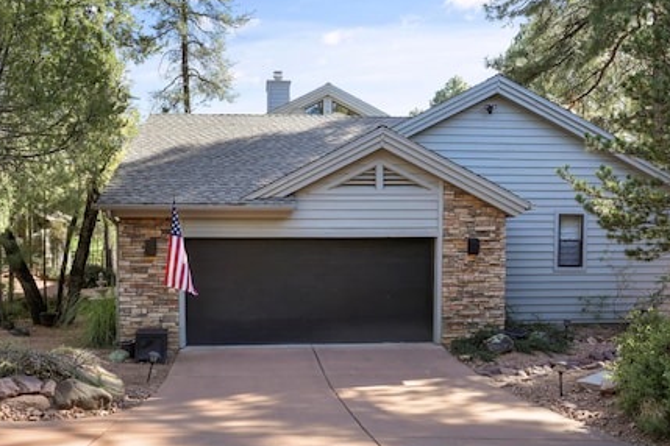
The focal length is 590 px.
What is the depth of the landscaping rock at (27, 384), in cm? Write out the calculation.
Edges: (14, 381), (43, 381)
Real size ≈ 32.4 cm
Size in pixels = 43 - 14 = 29 px
Distance from the camera = focal length × real size / size in pixels = 590 × 32.4 / 29 = 659.2 cm
